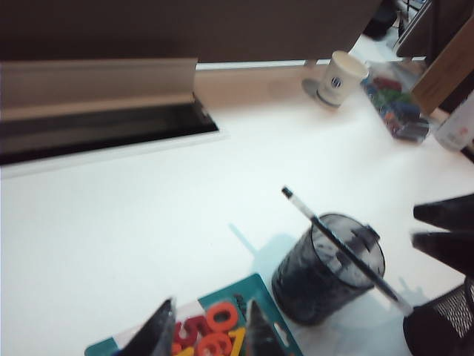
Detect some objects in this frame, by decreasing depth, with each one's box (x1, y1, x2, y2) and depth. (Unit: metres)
- brown cardboard box: [412, 16, 474, 114]; 0.703 m
- white bottle: [435, 92, 474, 151]; 0.686 m
- white paper cup: [316, 50, 368, 108]; 0.589 m
- black mesh holder: [404, 278, 474, 356]; 0.346 m
- dark translucent cup: [272, 214, 385, 325]; 0.302 m

